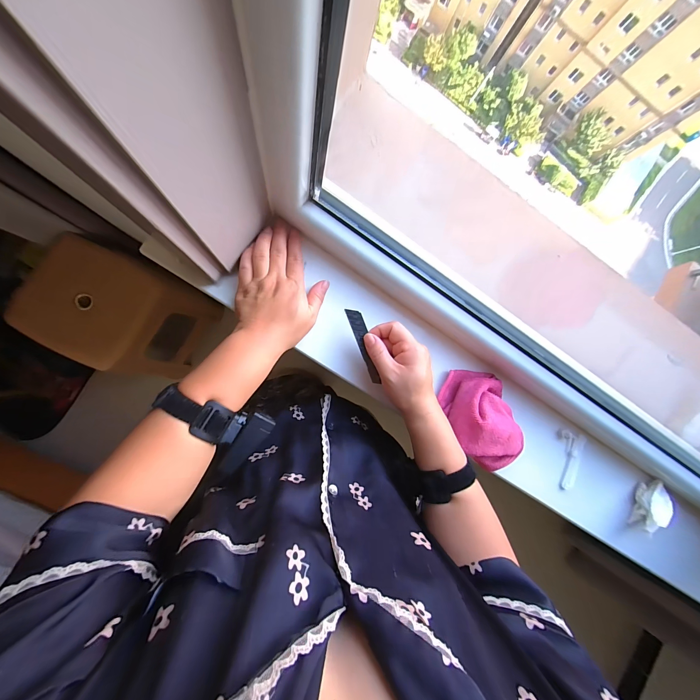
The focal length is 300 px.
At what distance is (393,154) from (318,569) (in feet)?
1.591

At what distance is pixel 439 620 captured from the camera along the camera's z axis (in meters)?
0.205

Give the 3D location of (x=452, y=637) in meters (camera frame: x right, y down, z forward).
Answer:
(0.067, 0.188, 0.197)

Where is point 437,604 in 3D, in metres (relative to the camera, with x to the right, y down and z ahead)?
(0.062, 0.179, 0.212)

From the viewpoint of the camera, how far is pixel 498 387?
16.36 inches

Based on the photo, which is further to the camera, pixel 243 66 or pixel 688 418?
pixel 688 418

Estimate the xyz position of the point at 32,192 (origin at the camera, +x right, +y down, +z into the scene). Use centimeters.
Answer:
(-60.7, -30.0, 57.7)

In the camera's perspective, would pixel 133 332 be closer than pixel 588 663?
No

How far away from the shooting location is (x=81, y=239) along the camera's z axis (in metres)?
0.745

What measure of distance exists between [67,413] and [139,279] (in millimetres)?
781

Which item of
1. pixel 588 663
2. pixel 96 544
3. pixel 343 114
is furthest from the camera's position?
pixel 343 114

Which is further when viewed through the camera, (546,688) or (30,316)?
(30,316)

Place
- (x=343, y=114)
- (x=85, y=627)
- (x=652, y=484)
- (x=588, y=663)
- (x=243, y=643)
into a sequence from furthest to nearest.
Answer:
(x=652, y=484) > (x=343, y=114) > (x=588, y=663) > (x=85, y=627) > (x=243, y=643)

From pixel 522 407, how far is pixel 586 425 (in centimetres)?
8.1

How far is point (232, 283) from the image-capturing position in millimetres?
381

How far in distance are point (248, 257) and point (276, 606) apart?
32.2 centimetres

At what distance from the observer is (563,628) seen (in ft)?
0.868

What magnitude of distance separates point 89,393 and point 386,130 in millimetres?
1404

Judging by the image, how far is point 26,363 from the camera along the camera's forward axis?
1.125 metres

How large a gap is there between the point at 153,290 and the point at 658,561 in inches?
64.60

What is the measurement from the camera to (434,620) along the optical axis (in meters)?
0.204

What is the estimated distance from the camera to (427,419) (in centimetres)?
34.7

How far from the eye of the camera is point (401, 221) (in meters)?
0.419
